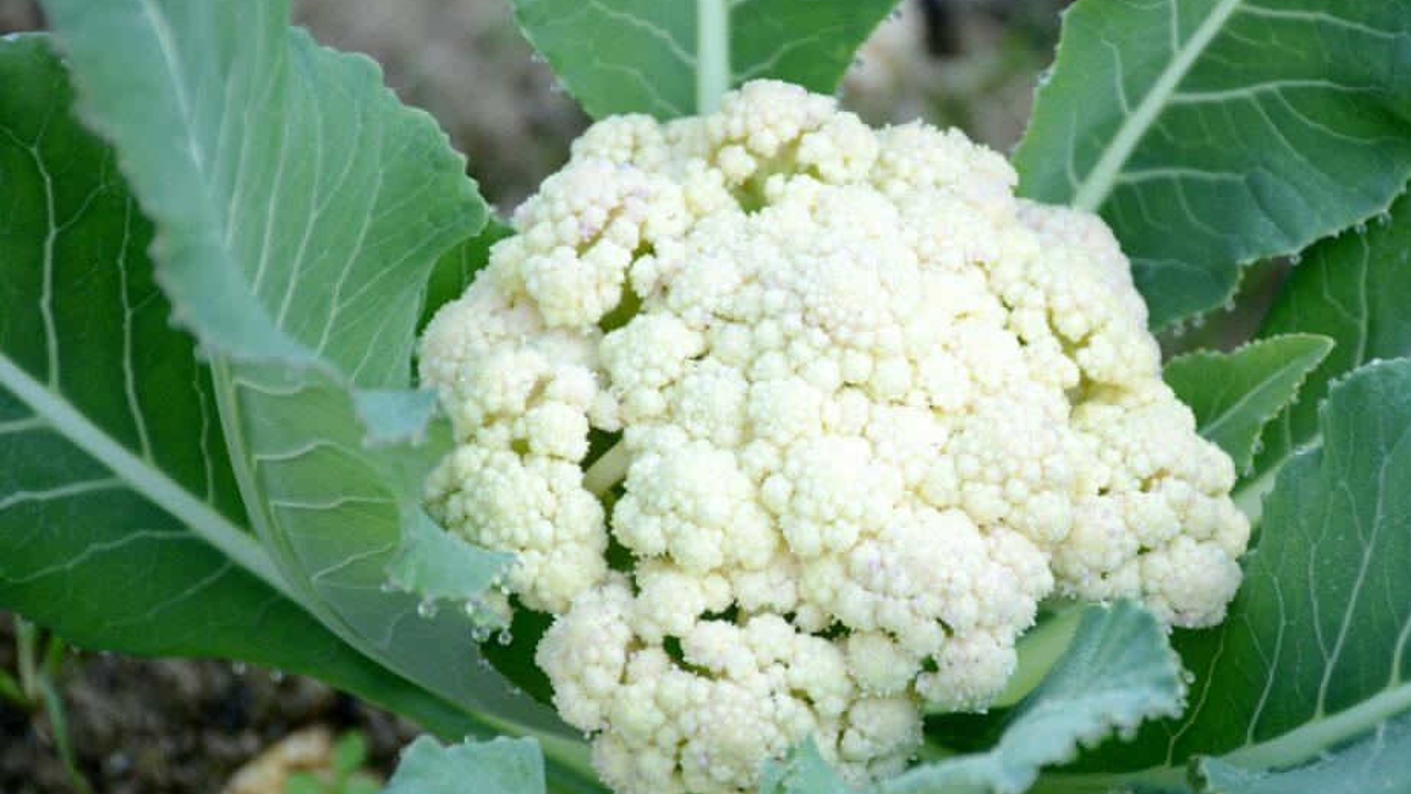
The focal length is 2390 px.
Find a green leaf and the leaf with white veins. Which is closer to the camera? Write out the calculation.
Green leaf: pixel (980, 785), depth ≈ 44.9 cm
Leaf with white veins: pixel (1243, 387), depth ≈ 56.2 cm
Comparison: 44.9 < 56.2
Answer: green leaf
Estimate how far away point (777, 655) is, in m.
0.508
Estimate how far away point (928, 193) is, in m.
0.566
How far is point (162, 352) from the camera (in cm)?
54.1
